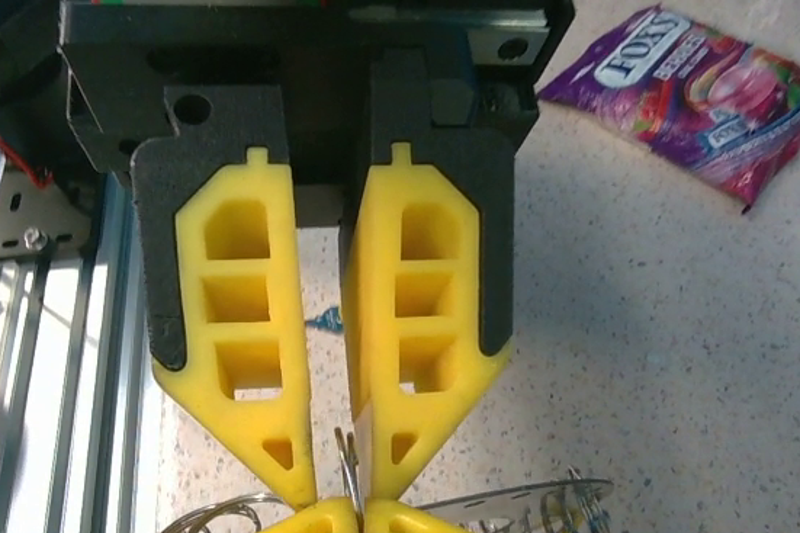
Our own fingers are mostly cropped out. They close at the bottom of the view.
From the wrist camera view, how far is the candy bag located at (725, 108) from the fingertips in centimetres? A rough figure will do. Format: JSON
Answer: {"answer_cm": 41}
